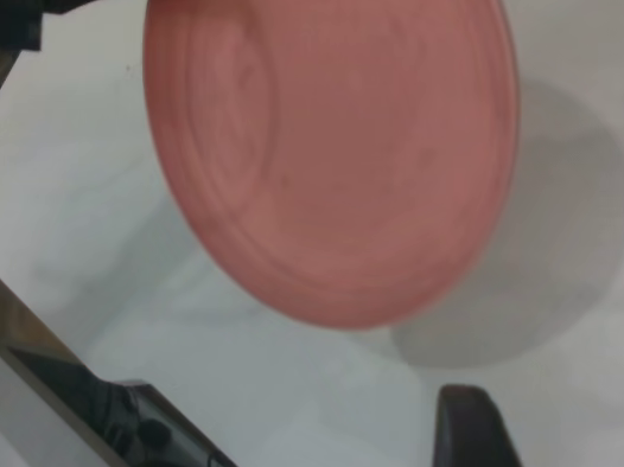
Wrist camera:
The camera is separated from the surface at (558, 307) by 36.6 centimetres.
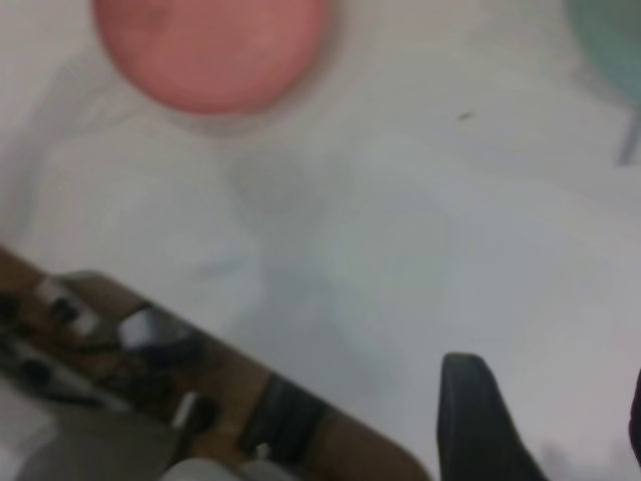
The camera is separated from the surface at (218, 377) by 154.0 centimetres.
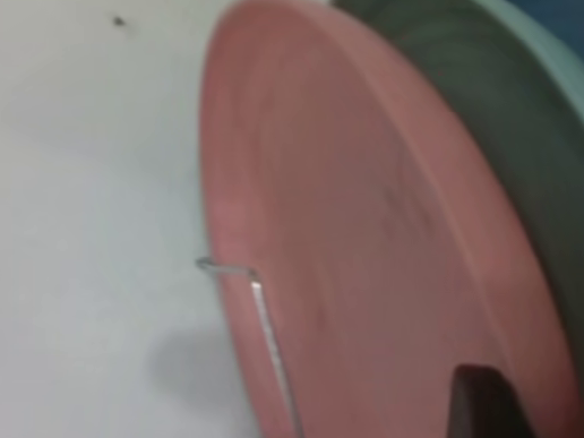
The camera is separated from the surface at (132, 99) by 32.3 centimetres.
